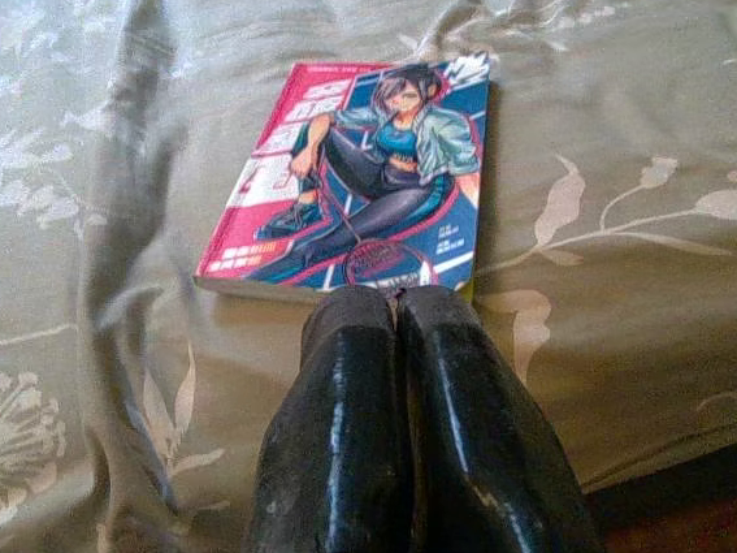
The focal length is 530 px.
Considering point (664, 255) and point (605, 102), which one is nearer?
point (664, 255)

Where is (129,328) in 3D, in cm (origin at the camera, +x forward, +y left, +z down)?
(25.7, 12.0, 2.6)

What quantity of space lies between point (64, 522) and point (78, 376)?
0.06 metres

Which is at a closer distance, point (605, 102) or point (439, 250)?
point (439, 250)

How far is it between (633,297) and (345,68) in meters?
0.24

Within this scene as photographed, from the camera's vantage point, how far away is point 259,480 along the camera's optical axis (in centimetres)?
6.2

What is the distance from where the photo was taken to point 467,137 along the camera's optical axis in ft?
0.97

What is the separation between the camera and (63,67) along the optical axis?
0.40m

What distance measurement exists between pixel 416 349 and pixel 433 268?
0.567 ft

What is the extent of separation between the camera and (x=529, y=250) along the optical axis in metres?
0.26

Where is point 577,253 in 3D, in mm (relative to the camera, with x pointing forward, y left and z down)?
(254, -103, -11)

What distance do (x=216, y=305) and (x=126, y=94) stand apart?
0.677 feet

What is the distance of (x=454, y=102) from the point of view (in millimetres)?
318

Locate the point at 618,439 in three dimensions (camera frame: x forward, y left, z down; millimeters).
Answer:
(287, -141, 92)

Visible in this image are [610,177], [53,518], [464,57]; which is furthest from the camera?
[464,57]

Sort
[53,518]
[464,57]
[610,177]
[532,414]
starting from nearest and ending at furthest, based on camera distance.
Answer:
[532,414] < [53,518] < [610,177] < [464,57]

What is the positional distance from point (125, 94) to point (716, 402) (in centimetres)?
43.9

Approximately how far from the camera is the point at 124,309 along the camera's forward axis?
26.2 cm

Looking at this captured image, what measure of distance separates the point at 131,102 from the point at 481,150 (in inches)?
9.82

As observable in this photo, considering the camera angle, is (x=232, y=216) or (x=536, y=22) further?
(x=536, y=22)

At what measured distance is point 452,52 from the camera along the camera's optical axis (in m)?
0.36

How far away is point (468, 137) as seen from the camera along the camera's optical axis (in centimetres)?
29.4

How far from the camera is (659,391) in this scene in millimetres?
266
